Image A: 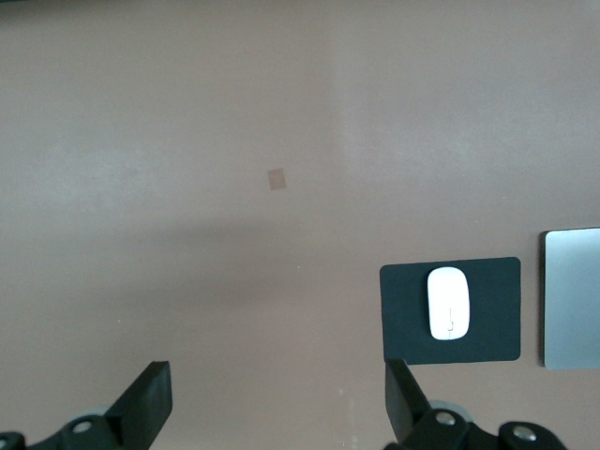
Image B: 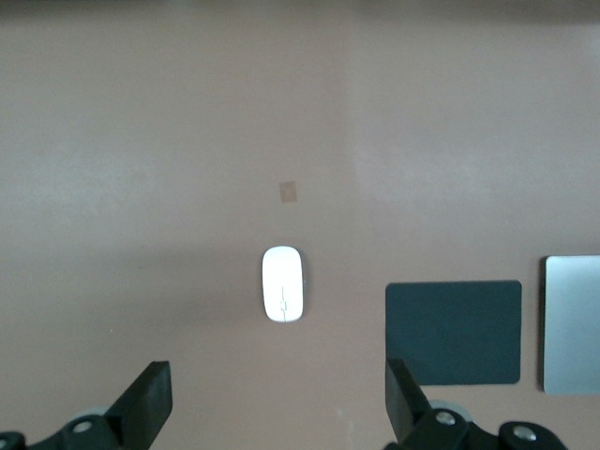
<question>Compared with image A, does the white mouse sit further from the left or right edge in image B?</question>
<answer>Right</answer>
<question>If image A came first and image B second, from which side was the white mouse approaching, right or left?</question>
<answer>Right</answer>
